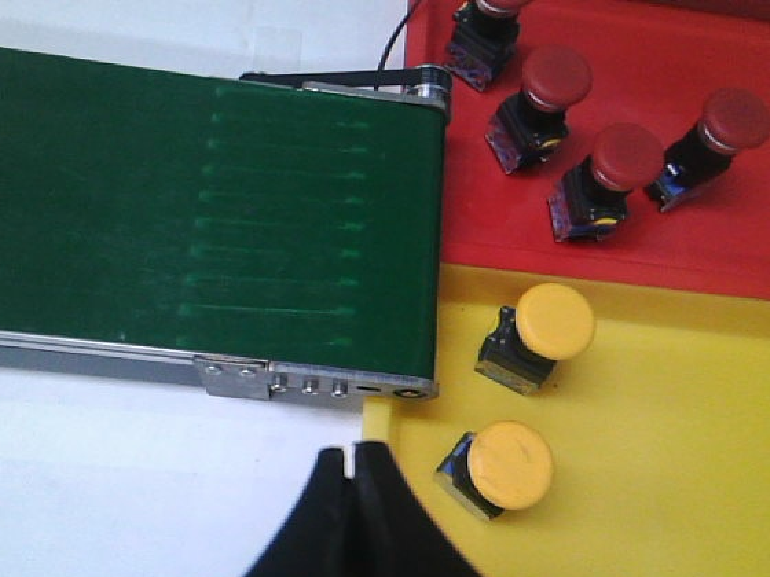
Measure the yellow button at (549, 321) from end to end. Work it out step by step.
Physical size ≈ 3.7 cm
Edge pixels: (516, 321), (594, 321)
Size in the image = 594 - 516 = 78 px
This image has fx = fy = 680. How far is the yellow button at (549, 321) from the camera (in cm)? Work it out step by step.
Depth = focal length · physical size / size in the image = 680 · 3.7 / 78 = 32.3 cm
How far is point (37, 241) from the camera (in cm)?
31.5
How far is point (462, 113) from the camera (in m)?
0.442
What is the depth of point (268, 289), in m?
0.318
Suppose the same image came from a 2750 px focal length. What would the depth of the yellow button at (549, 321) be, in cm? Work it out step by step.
Depth = focal length · physical size / size in the image = 2750 · 3.7 / 78 = 130.4 cm
